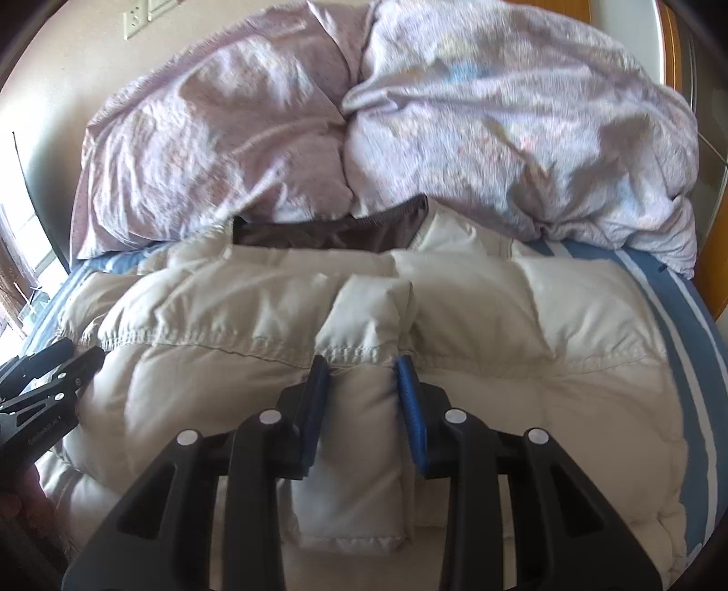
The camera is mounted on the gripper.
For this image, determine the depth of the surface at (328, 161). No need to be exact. I'd estimate 27 centimetres.
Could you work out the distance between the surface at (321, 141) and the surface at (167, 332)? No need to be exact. ~24 centimetres
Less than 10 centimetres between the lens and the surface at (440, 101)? no
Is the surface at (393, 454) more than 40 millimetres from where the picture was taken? yes
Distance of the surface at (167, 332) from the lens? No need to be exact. That's 13 centimetres.
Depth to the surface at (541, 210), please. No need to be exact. Its depth is about 25 centimetres.
